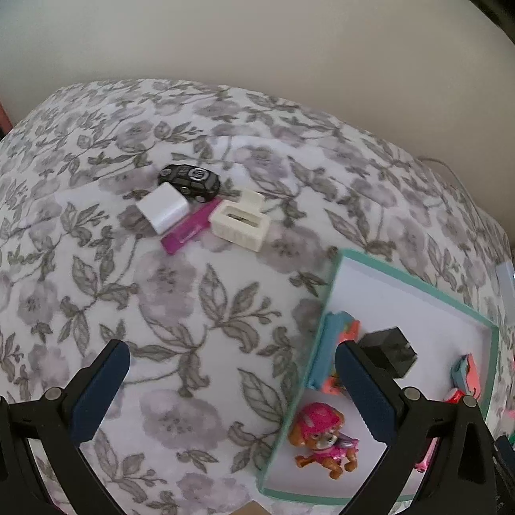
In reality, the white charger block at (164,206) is 4.1 cm wide.
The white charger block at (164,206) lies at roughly 22.8 cm from the camera.
